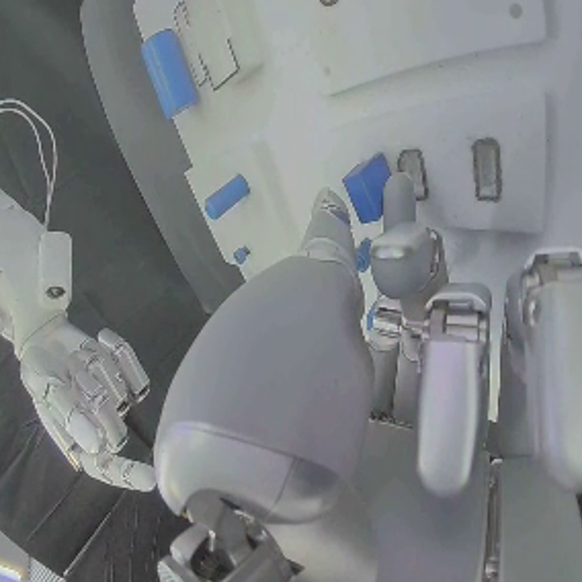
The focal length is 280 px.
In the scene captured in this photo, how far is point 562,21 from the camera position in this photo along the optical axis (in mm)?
46

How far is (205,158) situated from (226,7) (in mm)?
154

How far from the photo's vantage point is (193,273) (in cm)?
60.5

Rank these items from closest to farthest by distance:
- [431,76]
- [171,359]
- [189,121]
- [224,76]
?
[431,76], [224,76], [189,121], [171,359]

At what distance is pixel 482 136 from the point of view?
3.50 inches

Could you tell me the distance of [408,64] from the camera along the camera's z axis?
0.309 ft

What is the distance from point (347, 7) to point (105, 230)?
3.852ft

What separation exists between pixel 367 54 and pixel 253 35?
84 millimetres

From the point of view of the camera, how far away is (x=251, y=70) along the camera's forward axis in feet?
0.541

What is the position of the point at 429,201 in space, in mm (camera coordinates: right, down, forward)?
(70, -36, 126)

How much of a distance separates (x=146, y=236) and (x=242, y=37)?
3.615 feet

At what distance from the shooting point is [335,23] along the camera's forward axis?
0.107m

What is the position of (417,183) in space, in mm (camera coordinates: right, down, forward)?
(62, -43, 123)

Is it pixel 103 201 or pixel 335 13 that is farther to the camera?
pixel 103 201

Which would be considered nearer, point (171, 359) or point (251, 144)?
point (251, 144)

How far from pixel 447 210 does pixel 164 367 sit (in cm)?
133.7

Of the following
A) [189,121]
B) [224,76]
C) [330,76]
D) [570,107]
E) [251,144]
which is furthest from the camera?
[189,121]

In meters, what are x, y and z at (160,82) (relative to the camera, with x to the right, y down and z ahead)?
(-0.122, -0.142, 0.208)

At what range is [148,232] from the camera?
3.549 feet

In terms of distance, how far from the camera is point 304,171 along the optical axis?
187 mm

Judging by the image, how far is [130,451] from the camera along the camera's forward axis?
104.0 centimetres

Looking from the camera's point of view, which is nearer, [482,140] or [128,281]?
[482,140]

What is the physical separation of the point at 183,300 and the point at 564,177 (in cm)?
132.7
